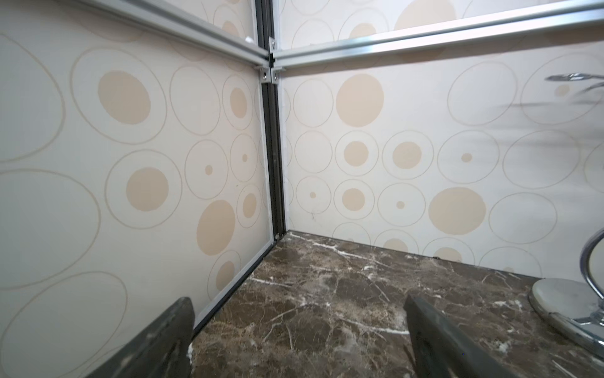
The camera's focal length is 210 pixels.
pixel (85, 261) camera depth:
238 mm
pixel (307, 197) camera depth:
597 mm
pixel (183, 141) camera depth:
341 mm
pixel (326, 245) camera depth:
532 mm
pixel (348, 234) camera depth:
578 mm
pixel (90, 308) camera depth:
246 mm
